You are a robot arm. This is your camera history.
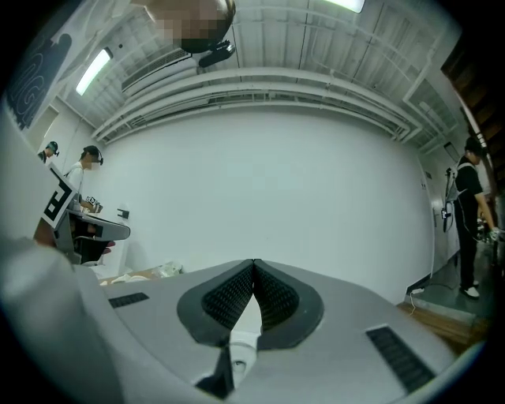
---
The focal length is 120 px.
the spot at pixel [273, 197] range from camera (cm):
98.4
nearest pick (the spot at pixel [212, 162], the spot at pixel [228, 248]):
spot at pixel [228, 248]
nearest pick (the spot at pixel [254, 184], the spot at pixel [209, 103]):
spot at pixel [254, 184]
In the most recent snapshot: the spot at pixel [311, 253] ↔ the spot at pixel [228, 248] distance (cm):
66.4
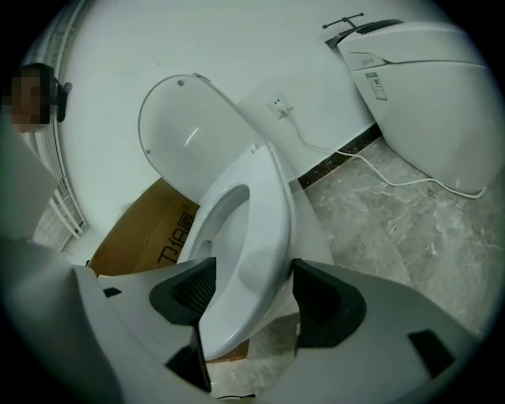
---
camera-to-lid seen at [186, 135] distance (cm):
31.1
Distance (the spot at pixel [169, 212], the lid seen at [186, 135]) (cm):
31.8
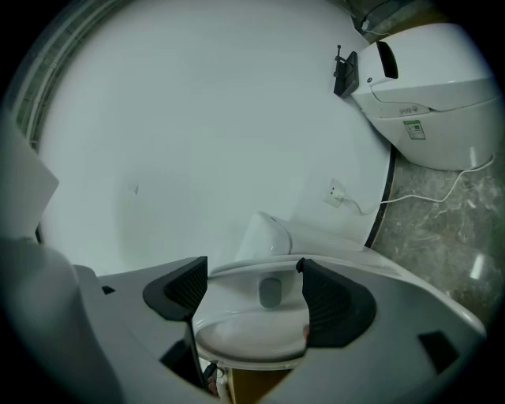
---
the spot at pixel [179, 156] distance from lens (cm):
27.2
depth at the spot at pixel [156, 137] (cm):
25.0
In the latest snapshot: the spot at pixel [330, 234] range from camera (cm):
40.0
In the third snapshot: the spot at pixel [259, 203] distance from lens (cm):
33.6
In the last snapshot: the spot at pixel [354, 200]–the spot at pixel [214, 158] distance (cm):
52.8
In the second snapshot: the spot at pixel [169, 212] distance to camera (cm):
44.1
